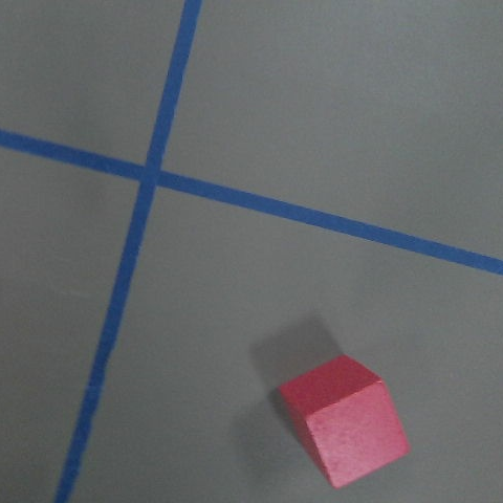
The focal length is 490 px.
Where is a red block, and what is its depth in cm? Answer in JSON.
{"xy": [340, 403], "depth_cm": 26.2}
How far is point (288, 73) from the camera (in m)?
0.293
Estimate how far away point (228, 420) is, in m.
0.310
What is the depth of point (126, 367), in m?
0.297
